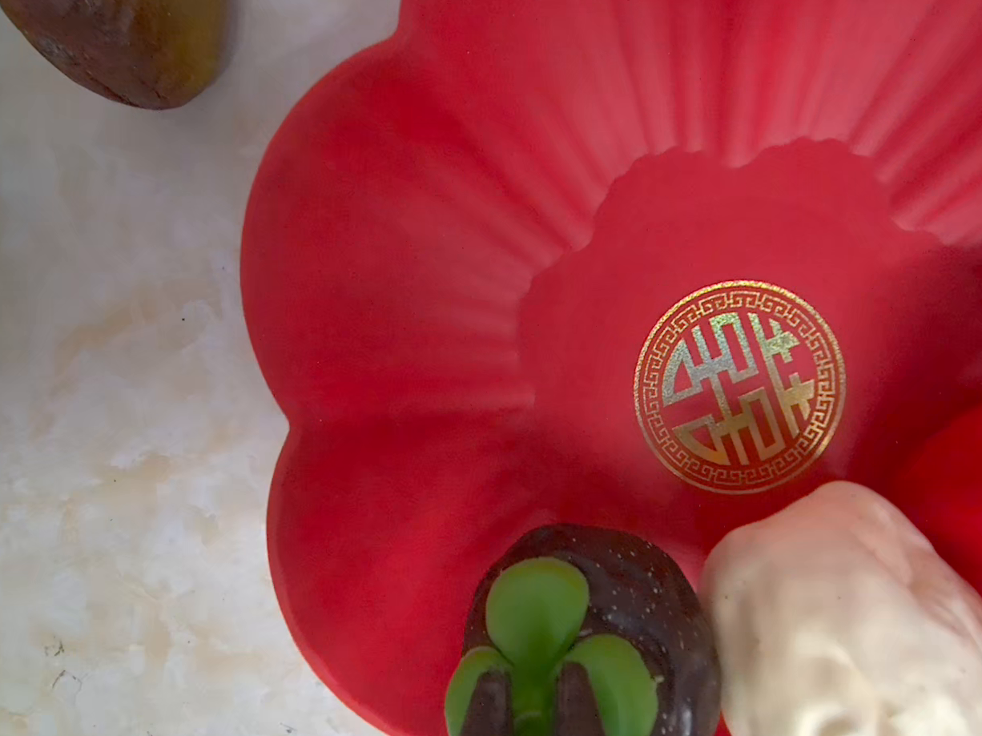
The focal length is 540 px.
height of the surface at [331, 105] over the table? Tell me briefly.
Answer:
The surface at [331, 105] is 49 millimetres above the table.
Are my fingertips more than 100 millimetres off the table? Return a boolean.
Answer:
False.
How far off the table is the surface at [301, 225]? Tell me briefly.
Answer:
Measured up from the table, the surface at [301, 225] is at 47 millimetres.
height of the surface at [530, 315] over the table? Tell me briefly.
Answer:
Measured up from the table, the surface at [530, 315] is at 0 millimetres.
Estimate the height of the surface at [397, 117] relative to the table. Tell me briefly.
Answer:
Relative to the table, the height of the surface at [397, 117] is 42 millimetres.
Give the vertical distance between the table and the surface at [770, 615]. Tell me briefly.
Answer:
The surface at [770, 615] is 51 millimetres above the table.
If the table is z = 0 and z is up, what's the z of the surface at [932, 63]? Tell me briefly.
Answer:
Relative to the table, the height of the surface at [932, 63] is 15 millimetres.
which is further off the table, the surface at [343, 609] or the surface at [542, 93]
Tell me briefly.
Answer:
The one that's higher is the surface at [343, 609].
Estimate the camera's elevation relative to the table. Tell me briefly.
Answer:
The lens's height over the table is 168 millimetres.
